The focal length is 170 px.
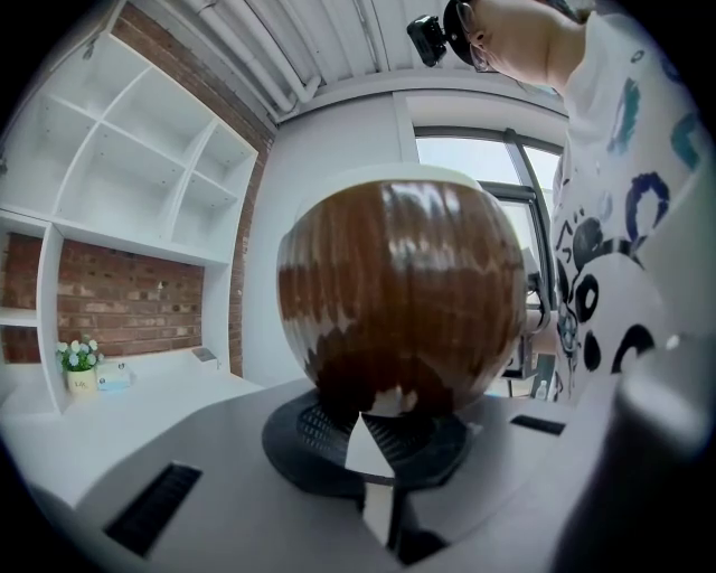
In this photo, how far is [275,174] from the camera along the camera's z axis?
110.5 cm

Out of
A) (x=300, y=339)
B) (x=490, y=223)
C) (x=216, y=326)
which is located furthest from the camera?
(x=216, y=326)

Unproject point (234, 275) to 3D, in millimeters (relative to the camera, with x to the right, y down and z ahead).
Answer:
(-828, -59, 988)

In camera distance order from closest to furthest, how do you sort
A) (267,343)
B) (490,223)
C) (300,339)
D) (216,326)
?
1. (490,223)
2. (300,339)
3. (216,326)
4. (267,343)

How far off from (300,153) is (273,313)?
119.1 centimetres

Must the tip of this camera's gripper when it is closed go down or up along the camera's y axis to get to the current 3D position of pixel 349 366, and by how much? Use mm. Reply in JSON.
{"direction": "up", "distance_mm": 23}

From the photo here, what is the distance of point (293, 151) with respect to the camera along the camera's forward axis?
1092mm

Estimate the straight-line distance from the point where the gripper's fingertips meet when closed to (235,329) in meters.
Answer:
1.225

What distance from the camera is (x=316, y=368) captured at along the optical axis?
0.230ft

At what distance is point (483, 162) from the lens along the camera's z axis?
100.5cm

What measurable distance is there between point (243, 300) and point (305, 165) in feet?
3.479

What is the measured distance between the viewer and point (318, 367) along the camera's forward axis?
69 mm

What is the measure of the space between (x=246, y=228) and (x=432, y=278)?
1372mm

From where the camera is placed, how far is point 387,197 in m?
0.051

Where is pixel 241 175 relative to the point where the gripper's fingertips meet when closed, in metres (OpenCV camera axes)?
(-0.634, -0.643, 0.596)

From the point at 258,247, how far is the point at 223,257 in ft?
1.516

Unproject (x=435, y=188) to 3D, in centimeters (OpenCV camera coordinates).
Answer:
(2.7, -3.3, 5.0)

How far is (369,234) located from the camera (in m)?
0.051

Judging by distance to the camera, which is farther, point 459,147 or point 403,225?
point 459,147

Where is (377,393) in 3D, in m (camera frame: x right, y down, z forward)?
(0.008, 0.044, 0.062)

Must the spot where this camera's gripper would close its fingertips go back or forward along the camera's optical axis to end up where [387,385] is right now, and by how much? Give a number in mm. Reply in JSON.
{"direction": "back", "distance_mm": 52}

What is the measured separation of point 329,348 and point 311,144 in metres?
1.515

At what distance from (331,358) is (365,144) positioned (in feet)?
4.236

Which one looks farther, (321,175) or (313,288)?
(321,175)

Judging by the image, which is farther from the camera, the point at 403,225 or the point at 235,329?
the point at 235,329

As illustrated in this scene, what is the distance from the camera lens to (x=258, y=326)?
99.4 centimetres

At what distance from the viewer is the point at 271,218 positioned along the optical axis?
1057 mm
